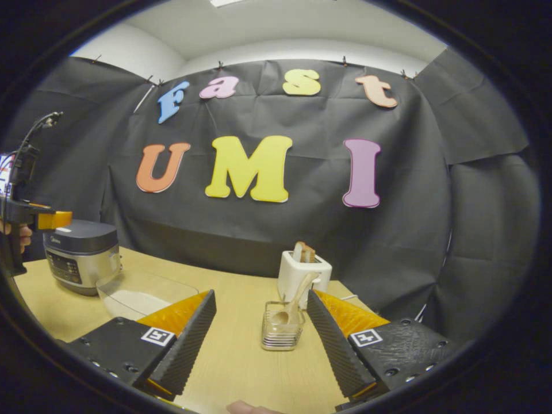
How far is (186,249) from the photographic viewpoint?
2.504 ft

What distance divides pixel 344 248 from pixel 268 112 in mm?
755

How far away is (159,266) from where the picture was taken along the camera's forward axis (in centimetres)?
64.8

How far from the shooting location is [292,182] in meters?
0.732

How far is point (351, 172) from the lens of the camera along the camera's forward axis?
2.234ft

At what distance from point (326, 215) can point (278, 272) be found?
326 mm

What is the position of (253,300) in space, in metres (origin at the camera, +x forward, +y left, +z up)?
(0.508, 0.064, -0.320)

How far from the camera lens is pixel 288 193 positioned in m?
0.730

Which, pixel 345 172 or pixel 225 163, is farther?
pixel 225 163

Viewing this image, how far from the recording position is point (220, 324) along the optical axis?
347mm

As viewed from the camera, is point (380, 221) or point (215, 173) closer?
point (380, 221)

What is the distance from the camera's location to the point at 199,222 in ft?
2.484

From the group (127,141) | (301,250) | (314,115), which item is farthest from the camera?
(127,141)

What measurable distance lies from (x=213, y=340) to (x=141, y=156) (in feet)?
3.575

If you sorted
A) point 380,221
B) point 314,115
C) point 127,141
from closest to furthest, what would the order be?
point 380,221
point 314,115
point 127,141

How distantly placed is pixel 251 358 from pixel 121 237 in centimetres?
102.6

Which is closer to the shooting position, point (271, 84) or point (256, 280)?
point (256, 280)

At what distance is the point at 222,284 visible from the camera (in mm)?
602

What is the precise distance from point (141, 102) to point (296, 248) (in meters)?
1.577

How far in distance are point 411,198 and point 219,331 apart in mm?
835

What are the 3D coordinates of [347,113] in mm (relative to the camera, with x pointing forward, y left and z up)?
(724, -331, 486)

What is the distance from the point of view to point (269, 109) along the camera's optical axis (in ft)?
2.637

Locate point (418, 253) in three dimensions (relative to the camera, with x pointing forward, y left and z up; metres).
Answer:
(0.602, -0.605, -0.195)
